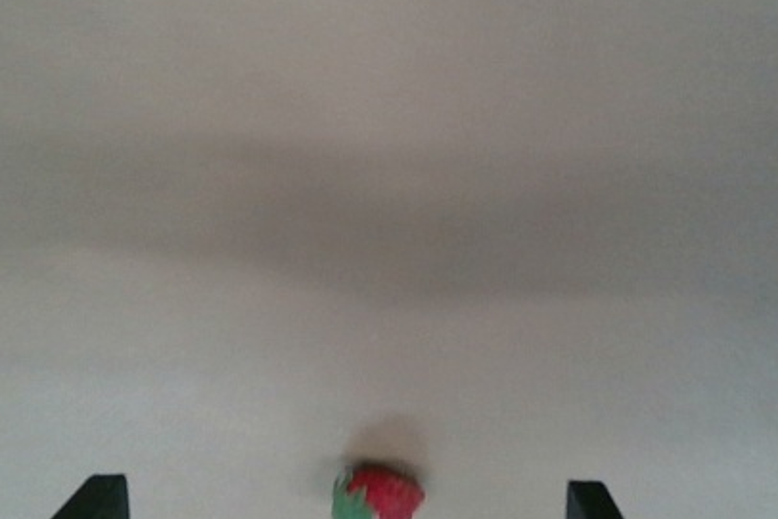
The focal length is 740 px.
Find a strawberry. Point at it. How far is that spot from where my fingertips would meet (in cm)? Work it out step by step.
Where the fingertips would meet: pixel (354, 493), depth ~ 16.4 cm
Strawberry: pixel (378, 506), depth ~ 28.0 cm
Forward = object depth - fingertip depth = 28.0 - 16.4 = 11.6 cm
Right of the fingertips ~ 0.1 cm
Down from the fingertips ~ 4.7 cm
Straight-line distance = sqrt(forward**2 + right**2 + down**2) = sqrt(11.6**2 + 0.1**2 + 4.7**2) = 12.5 cm
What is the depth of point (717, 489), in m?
0.299
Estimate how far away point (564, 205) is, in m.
0.222
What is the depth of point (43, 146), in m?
0.213
